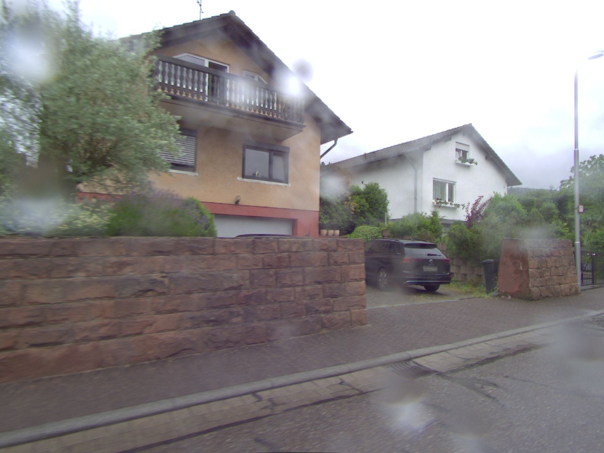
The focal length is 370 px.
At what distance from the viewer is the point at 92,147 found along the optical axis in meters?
5.69

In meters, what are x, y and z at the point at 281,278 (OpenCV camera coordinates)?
(-0.32, 0.74, 5.54)

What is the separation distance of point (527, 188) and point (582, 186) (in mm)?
41498

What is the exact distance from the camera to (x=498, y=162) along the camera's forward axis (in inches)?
978

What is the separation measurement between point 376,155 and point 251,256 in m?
18.6

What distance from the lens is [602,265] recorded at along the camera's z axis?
14.5 m

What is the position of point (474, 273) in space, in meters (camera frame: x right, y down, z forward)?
(5.56, 1.45, 12.04)

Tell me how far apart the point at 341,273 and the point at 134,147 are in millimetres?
3755

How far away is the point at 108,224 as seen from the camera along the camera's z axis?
16.9ft

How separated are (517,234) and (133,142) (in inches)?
367

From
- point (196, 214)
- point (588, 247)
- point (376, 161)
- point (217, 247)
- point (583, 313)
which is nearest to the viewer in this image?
point (217, 247)

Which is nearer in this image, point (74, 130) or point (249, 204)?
point (74, 130)

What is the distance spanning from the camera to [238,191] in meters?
13.5

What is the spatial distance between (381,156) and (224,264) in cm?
2015

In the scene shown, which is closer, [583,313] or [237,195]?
[583,313]

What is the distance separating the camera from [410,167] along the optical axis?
856 inches

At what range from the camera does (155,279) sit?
15.1 ft

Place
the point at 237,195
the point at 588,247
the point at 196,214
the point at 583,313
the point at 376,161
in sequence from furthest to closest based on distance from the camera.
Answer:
the point at 376,161 > the point at 588,247 > the point at 237,195 > the point at 583,313 > the point at 196,214

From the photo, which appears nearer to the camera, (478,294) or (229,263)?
(229,263)

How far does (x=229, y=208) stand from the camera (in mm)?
13372

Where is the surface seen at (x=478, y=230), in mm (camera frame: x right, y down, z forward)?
(5550, 120, 11740)

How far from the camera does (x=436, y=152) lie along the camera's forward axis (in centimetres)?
2194

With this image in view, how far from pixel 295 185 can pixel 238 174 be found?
8.15 feet
